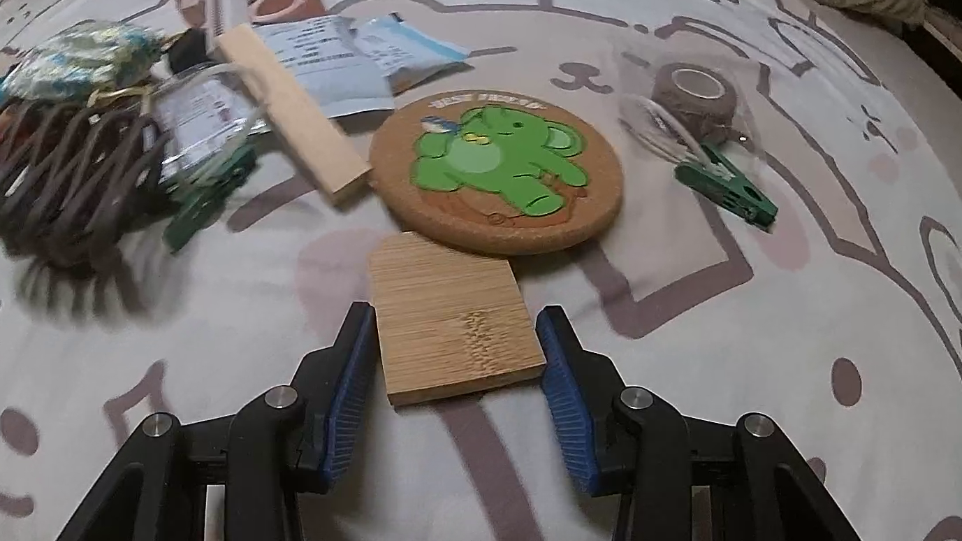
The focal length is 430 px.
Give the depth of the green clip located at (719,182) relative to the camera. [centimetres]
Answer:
16.0 centimetres
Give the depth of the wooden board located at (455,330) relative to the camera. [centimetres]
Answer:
10.9 centimetres
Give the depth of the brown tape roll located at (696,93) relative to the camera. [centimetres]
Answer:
18.3 centimetres
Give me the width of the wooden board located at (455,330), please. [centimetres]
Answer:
4.0 centimetres
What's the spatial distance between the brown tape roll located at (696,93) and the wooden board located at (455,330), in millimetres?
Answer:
164 millimetres
